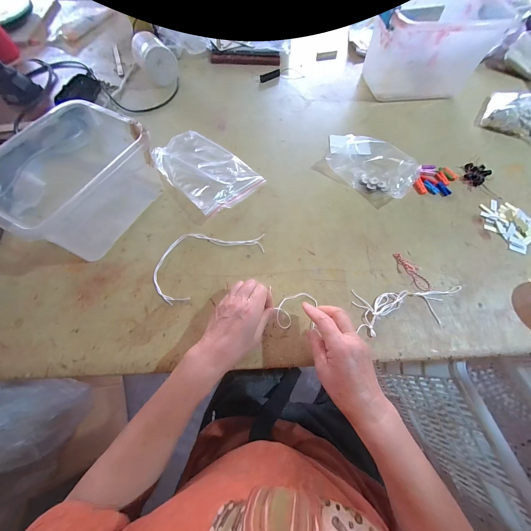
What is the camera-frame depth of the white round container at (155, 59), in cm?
60.0
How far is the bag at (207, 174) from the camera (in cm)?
46.8
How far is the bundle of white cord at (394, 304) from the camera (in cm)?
37.1
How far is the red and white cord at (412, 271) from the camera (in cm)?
39.7
